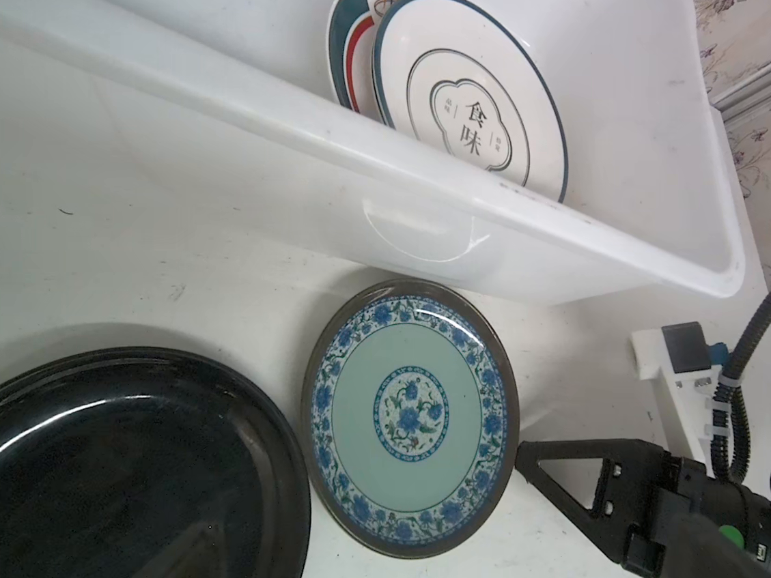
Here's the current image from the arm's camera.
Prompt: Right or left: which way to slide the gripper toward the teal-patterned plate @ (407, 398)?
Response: left

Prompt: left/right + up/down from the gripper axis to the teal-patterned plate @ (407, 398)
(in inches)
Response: 1.1 in to the left, 4.0 in down

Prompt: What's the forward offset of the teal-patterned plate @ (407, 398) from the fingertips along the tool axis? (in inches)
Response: 6.5 in

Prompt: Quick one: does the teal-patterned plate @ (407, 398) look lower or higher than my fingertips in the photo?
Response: higher

